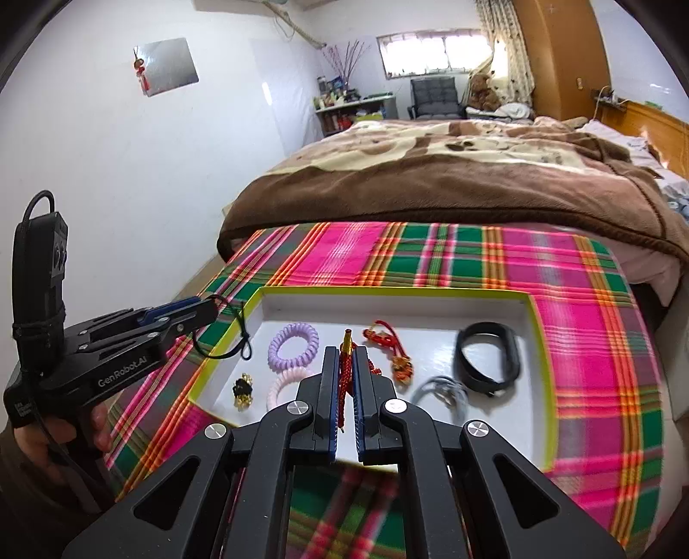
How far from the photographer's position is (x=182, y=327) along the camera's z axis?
0.514 feet

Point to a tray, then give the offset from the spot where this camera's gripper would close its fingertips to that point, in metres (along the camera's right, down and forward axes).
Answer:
[388, 293], offset (0.040, -0.033, 0.111)

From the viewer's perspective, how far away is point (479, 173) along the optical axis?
0.623 metres

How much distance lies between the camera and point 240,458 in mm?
60

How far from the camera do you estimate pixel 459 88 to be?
72.30 inches

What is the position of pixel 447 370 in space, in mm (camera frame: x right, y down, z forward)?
(84, 65, 193)

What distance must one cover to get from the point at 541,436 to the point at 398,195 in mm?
631

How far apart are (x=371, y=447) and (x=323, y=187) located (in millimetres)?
767

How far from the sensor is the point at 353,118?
7.461 feet

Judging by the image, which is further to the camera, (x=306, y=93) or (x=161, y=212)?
(x=306, y=93)

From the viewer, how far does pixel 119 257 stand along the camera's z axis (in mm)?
961

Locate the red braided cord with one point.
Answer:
(345, 370)

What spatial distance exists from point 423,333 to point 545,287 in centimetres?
15.0

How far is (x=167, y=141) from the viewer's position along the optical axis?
1066 mm

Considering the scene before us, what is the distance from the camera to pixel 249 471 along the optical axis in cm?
4.9

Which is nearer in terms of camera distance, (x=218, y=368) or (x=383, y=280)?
(x=218, y=368)

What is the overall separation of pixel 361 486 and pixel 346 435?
42 mm

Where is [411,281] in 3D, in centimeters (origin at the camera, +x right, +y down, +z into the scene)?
(7.5, -0.8, 28.6)

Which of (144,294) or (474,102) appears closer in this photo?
(144,294)
